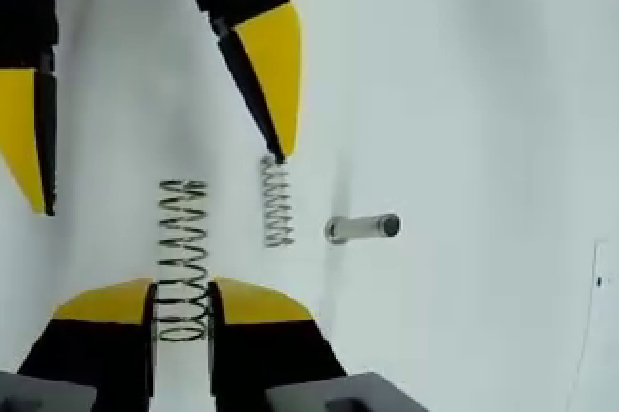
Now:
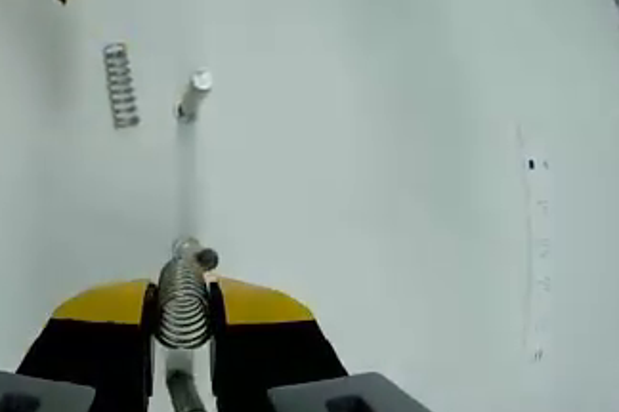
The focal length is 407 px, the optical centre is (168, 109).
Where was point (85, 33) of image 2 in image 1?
[233, 126]
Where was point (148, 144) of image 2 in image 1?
[296, 266]
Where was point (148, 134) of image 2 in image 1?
[298, 256]
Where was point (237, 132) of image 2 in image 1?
[381, 257]
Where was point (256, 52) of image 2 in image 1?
[407, 170]
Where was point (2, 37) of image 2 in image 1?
[140, 118]
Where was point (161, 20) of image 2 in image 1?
[321, 123]
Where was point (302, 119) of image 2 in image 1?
[437, 244]
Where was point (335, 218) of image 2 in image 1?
[445, 341]
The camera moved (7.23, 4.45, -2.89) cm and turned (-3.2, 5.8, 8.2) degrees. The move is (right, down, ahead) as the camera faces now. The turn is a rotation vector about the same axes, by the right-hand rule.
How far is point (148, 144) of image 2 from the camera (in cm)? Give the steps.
Same point in image 1: (296, 266)
Lens distortion: too large to triangulate
Estimated depth ~ 24.5 cm
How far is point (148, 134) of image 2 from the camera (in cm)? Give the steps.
Same point in image 1: (298, 256)
Lens distortion: too large to triangulate
Estimated depth ~ 24.7 cm
